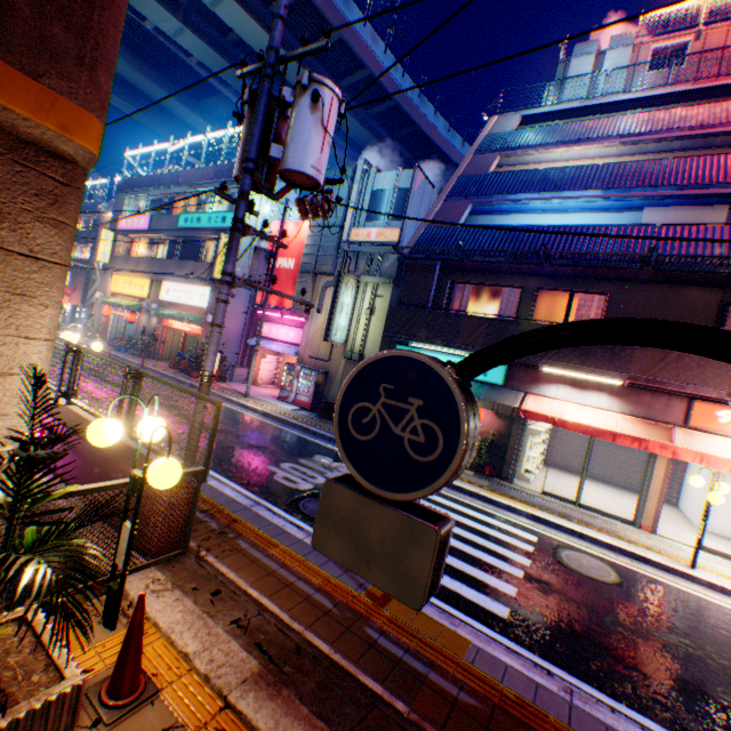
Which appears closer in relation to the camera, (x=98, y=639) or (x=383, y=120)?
(x=98, y=639)

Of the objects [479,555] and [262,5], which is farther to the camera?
[262,5]

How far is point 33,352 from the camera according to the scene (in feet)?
12.2

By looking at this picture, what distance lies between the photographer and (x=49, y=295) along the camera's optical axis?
12.3 feet

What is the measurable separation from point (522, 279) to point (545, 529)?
8.11 m

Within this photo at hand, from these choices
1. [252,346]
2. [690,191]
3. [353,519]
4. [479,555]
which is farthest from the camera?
[252,346]

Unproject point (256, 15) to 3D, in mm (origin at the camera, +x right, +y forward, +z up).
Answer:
(-7144, 23938, 22928)

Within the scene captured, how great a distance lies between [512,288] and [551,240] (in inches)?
78.1

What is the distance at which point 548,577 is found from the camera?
23.8 ft

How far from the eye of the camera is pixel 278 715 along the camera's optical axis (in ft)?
10.0

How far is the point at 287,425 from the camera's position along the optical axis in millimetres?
15062

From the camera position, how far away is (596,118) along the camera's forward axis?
57.0ft

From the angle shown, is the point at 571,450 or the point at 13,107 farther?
the point at 571,450

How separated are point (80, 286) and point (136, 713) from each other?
153 feet

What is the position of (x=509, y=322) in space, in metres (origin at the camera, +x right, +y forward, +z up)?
(4.64, 11.75, 1.38)

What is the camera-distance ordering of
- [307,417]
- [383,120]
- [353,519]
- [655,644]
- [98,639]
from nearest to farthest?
[353,519] → [98,639] → [655,644] → [307,417] → [383,120]

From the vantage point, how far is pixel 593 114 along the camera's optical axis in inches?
683

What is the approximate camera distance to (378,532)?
4.42 ft

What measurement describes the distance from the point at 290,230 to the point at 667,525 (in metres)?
21.2

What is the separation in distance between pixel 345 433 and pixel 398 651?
4241mm

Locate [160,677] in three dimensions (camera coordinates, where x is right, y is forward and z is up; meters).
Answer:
(-1.80, 3.21, -2.74)

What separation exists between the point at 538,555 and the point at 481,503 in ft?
8.68

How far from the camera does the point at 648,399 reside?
1062cm
